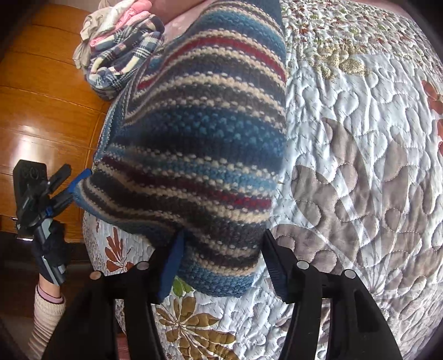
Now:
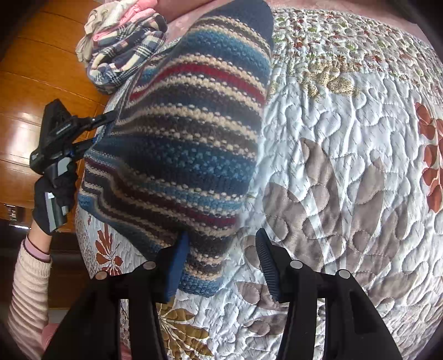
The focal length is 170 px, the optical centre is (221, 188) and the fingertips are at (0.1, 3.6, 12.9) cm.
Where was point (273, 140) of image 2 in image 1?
[294, 122]
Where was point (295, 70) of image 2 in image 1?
[305, 54]
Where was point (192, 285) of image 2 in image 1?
[212, 283]
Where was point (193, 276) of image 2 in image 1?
[214, 272]
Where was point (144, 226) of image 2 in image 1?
[165, 220]
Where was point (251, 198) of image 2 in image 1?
[278, 184]
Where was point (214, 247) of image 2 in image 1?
[242, 236]
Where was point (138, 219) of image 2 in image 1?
[158, 213]
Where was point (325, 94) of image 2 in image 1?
[339, 75]
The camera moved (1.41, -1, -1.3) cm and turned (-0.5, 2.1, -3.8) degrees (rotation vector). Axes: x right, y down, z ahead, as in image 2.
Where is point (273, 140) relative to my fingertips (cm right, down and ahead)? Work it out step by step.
Same point in image 1: (294, 122)
Lens distortion: too large to triangulate
Estimated depth ~ 14.0 cm
Right of the camera ~ 4.6 cm
Down from the camera ~ -4.3 cm
From the fingertips = (right, down, depth) - fingertips = (4.6, -4.3, 14.0) - (0.1, 3.6, 12.9) = (4.5, -7.9, 1.1) cm
Would the fingertips close on that exact spot? no
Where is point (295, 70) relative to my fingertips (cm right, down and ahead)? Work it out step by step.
Same point in image 1: (305, 54)
Lens distortion: too large to triangulate
Estimated depth ~ 13.3 cm
Right of the camera ~ 7.6 cm
Down from the camera ~ -12.3 cm
From the fingertips = (right, down, depth) - fingertips = (7.6, -12.3, 13.3) - (0.1, 3.6, 12.9) = (7.5, -15.9, 0.4) cm
Would the fingertips close on that exact spot? no
